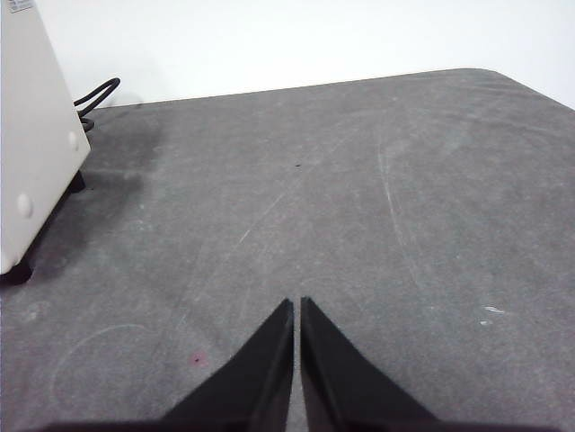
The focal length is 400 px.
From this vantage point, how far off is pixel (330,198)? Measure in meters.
0.395 m.
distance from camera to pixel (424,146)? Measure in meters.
0.477 m.
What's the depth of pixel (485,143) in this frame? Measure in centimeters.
47.1 cm.
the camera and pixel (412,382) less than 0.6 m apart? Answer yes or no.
Yes.
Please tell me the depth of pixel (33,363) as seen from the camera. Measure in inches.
10.0 in.
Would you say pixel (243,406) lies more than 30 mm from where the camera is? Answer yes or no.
Yes.
